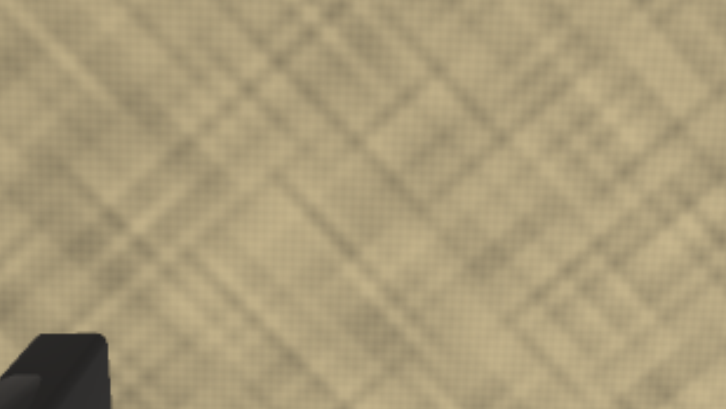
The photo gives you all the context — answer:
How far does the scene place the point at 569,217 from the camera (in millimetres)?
233

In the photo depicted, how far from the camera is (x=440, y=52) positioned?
225mm

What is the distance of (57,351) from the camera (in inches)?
6.18

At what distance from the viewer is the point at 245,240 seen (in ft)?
0.772

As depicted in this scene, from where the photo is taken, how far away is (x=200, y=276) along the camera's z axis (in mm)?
237

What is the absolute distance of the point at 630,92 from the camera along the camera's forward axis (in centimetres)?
22.6
